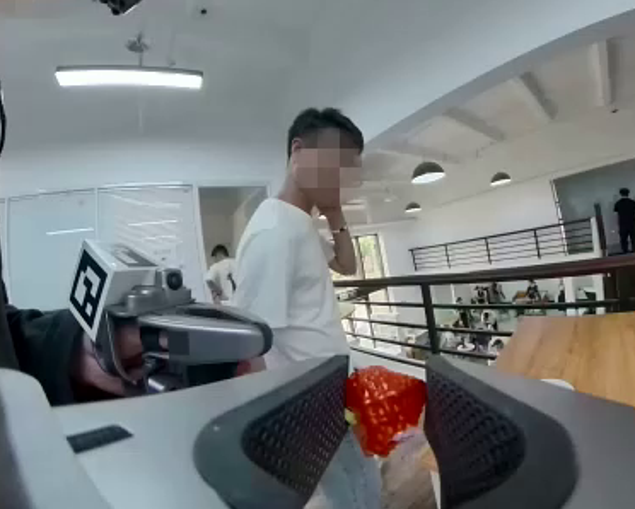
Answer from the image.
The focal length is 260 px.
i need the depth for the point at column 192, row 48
2.01 metres
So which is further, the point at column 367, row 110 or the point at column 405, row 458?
the point at column 367, row 110
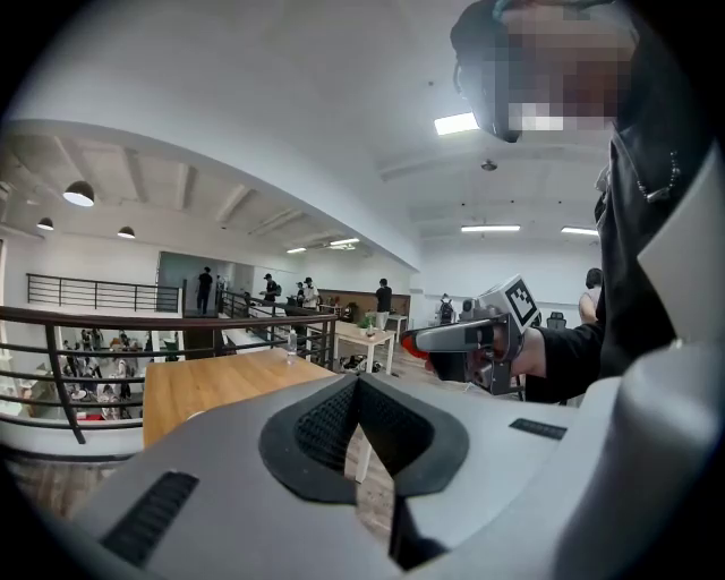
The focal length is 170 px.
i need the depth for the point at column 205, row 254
3.91 metres
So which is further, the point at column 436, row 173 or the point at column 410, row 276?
the point at column 410, row 276
